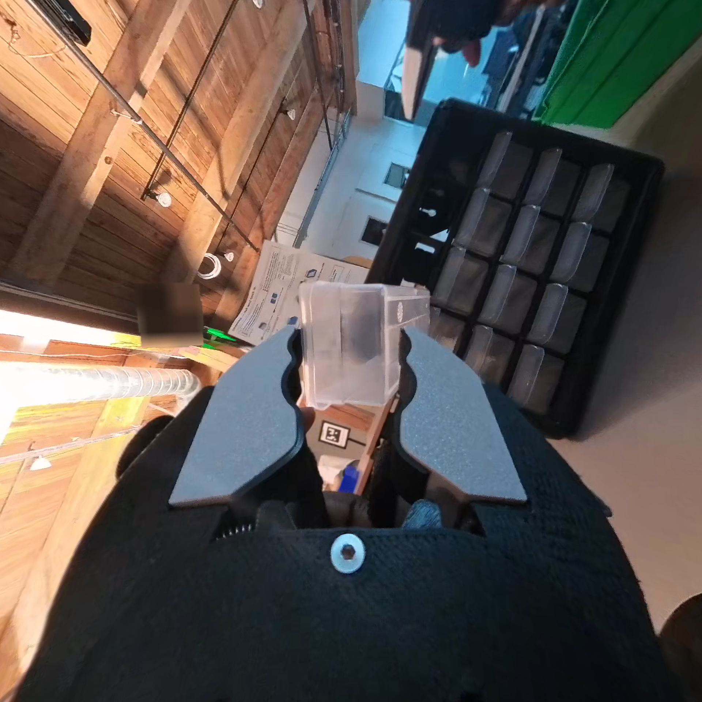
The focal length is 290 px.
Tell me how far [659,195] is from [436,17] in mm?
240

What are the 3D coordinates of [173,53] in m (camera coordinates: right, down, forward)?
(-1.520, -2.538, 2.516)

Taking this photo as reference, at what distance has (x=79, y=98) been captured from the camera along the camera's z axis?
80.08 inches

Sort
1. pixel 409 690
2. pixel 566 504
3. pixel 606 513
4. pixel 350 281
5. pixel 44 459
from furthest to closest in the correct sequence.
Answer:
pixel 44 459 → pixel 350 281 → pixel 606 513 → pixel 566 504 → pixel 409 690

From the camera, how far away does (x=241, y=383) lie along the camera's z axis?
0.303ft

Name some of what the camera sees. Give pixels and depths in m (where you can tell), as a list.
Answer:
- clear plastic drawer [357,342]
- black cabinet [410,212]: 0.275 m

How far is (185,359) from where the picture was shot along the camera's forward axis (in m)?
3.755

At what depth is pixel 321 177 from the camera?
4.970 m

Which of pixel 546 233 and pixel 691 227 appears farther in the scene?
pixel 546 233

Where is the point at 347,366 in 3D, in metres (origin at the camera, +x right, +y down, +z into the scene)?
(-0.002, 0.007, 0.128)

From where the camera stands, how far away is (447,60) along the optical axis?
14.272ft

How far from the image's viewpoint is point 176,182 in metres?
2.998

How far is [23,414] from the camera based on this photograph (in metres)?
2.446

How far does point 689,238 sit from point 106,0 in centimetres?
345.5

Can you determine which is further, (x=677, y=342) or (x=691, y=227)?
(x=691, y=227)

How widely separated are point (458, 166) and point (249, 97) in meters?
4.339

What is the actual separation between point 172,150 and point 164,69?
57.9 centimetres

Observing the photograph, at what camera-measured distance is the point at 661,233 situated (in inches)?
9.54
